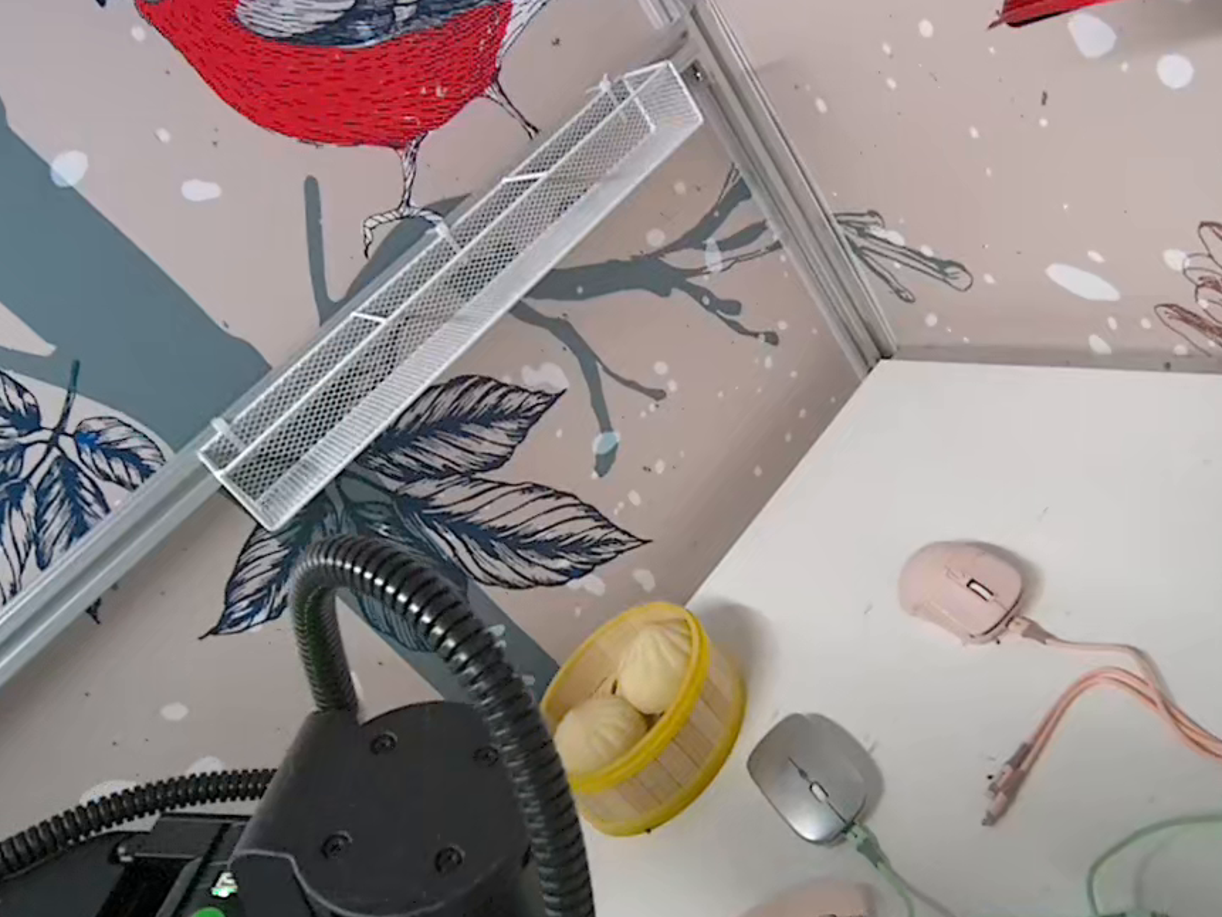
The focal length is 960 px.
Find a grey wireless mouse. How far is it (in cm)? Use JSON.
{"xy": [812, 780], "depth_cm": 63.9}
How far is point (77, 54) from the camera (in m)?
0.63
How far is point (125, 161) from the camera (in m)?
0.65
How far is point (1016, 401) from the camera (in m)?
0.82
